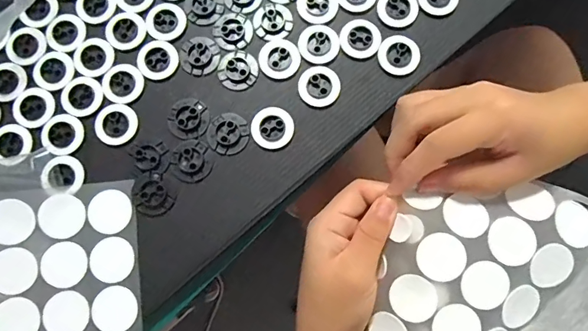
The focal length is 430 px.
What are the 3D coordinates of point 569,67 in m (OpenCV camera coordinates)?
(0.388, -0.138, 0.600)

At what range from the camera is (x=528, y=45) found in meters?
0.616

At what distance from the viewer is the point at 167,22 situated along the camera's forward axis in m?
0.299

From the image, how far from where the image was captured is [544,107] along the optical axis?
0.851 ft

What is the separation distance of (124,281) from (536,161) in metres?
0.260

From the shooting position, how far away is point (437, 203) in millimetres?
261

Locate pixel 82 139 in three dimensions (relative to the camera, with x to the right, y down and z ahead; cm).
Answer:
(-14.2, -1.7, 28.6)

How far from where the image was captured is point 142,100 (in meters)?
0.290

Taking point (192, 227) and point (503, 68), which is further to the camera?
point (503, 68)

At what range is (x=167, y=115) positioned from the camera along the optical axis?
28.7 centimetres

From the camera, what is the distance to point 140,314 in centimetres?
26.6

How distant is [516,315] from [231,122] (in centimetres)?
21.9

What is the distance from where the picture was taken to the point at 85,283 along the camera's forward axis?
0.877 ft

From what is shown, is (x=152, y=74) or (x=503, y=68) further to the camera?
(x=503, y=68)

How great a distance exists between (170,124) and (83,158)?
6.2 cm

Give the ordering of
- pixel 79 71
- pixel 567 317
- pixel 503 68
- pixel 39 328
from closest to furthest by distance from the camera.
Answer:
pixel 567 317, pixel 39 328, pixel 79 71, pixel 503 68

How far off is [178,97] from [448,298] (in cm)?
21.7

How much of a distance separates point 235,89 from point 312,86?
52mm

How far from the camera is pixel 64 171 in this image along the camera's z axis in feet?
0.916

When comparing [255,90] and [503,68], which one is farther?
[503,68]

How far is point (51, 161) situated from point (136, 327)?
0.120m

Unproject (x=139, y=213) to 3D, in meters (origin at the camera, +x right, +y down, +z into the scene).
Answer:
(-0.100, 0.031, 0.275)

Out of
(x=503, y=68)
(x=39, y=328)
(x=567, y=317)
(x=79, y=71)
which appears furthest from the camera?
(x=503, y=68)
